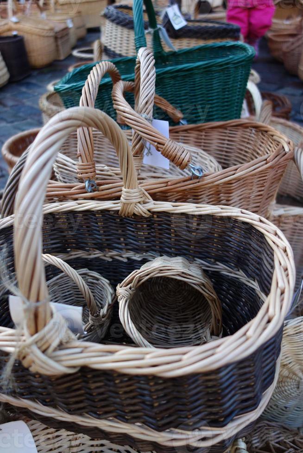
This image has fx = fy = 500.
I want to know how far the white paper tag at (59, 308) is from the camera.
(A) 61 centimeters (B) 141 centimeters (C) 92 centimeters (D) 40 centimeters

A

